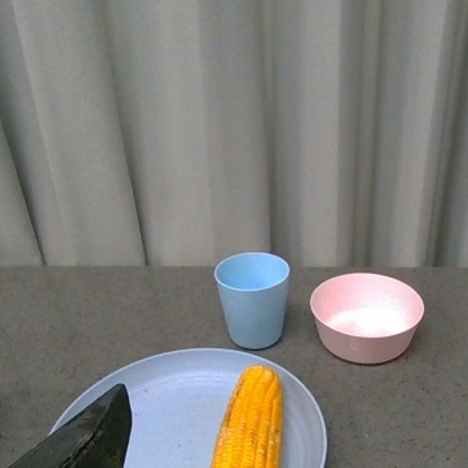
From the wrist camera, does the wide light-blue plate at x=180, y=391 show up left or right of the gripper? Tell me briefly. Left, as far as I can tell.
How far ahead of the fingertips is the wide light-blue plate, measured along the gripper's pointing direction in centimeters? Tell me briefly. Close to 30.3 cm.
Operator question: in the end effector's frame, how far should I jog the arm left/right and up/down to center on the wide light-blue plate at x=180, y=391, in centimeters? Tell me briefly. The gripper should go 11.7 cm left and 27.2 cm down.
